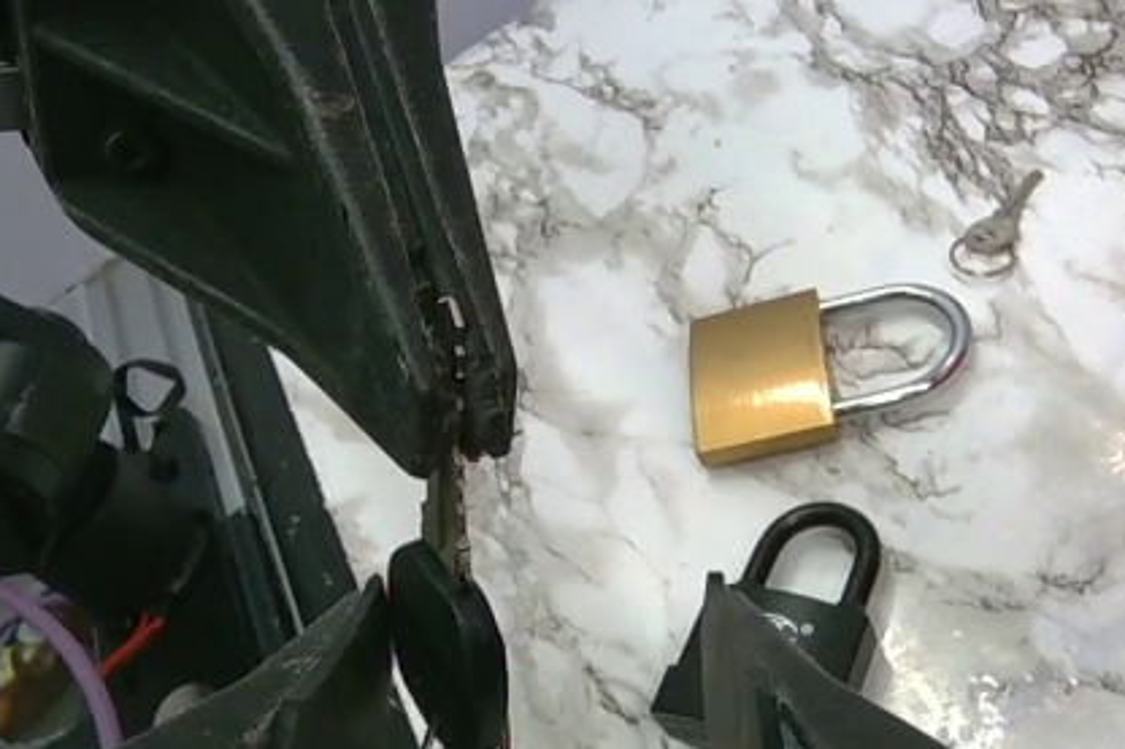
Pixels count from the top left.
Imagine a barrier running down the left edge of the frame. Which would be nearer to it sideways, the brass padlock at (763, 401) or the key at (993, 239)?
The brass padlock.

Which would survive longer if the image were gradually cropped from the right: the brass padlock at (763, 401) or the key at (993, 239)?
The brass padlock.

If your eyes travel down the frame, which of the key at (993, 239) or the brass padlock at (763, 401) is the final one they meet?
The brass padlock.

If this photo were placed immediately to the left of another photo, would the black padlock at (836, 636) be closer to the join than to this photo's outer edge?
Yes.

